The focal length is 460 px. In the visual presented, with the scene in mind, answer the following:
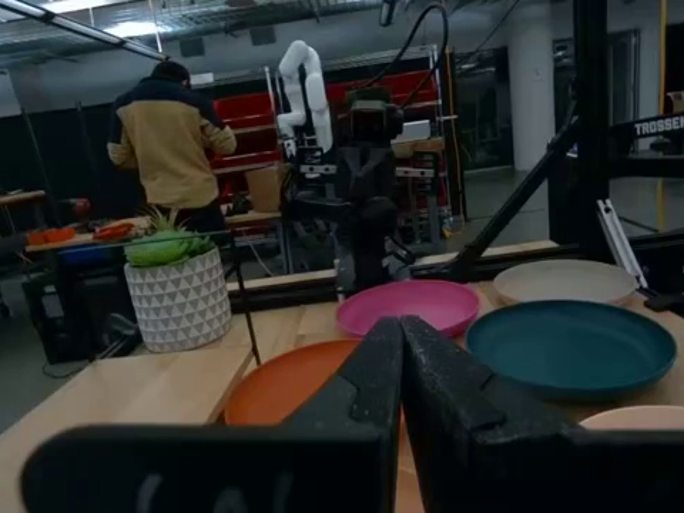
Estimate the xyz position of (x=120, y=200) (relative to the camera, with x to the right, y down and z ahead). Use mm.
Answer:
(-1568, -399, 3347)

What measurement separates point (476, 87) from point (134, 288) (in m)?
4.482

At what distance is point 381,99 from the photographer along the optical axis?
0.635 meters

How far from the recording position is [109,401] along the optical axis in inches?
19.54

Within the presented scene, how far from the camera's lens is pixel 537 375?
0.458 m

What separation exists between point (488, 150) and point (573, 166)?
13.384ft

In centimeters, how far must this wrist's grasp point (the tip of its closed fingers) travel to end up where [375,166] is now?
49.2

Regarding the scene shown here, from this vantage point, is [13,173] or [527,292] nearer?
[527,292]

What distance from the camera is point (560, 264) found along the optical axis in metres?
0.698

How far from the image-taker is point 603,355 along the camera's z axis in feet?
1.556

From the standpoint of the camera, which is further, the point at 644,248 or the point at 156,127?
the point at 156,127

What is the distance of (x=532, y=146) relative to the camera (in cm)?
445.3

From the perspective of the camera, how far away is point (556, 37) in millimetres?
4267

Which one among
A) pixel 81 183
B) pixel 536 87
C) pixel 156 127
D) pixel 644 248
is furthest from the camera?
pixel 536 87

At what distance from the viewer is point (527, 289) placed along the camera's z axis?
67.4 cm

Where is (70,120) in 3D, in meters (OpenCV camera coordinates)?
(-1.989, -0.999, 3.474)

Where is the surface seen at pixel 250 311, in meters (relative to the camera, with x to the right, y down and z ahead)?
(-0.152, 0.092, 0.780)

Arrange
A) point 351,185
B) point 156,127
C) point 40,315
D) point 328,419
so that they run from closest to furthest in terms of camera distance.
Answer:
point 328,419 → point 351,185 → point 156,127 → point 40,315

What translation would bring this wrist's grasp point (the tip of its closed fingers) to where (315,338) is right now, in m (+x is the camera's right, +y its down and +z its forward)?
(-0.051, 0.092, 0.526)

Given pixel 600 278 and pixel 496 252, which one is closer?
pixel 600 278

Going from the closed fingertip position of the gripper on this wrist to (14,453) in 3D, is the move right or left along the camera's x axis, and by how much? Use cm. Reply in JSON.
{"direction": "left", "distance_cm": 31.0}

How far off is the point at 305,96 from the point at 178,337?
195.4 centimetres

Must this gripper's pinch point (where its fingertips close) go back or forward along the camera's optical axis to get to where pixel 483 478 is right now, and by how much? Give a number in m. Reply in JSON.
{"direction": "back", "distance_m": 0.055}

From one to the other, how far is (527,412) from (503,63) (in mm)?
4995

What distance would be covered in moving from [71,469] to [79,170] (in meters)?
3.949

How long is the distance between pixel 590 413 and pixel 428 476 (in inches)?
15.24

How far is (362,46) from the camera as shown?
175.47 inches
